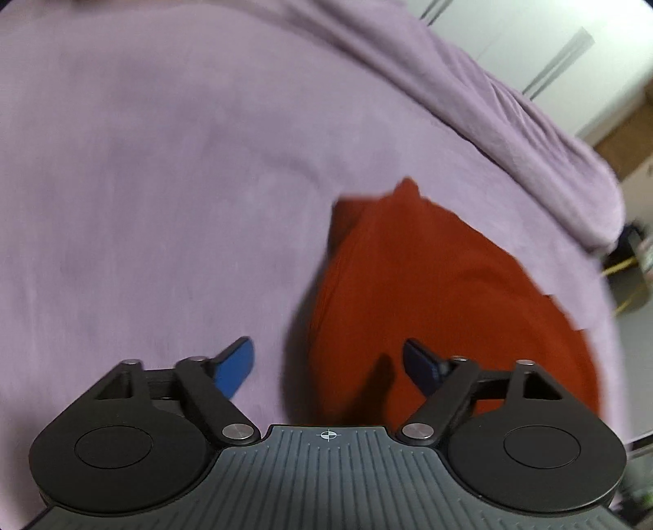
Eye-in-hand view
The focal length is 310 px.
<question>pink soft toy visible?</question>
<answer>no</answer>
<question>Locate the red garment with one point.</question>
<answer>(429,294)</answer>
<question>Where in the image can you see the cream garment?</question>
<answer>not in the image</answer>
